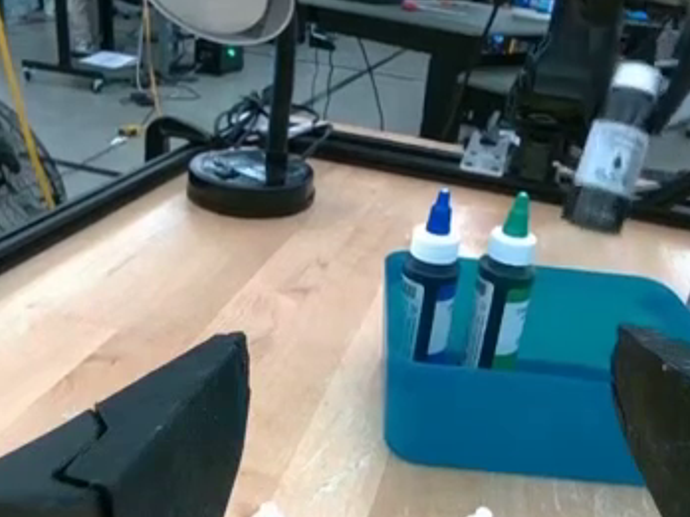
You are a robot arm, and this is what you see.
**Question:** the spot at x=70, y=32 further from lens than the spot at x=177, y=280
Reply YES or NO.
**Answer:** YES

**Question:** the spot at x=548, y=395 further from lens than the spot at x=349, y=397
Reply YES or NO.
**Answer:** NO

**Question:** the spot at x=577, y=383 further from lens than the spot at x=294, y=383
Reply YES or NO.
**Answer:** NO

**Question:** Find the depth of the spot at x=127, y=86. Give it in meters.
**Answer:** About 3.824m

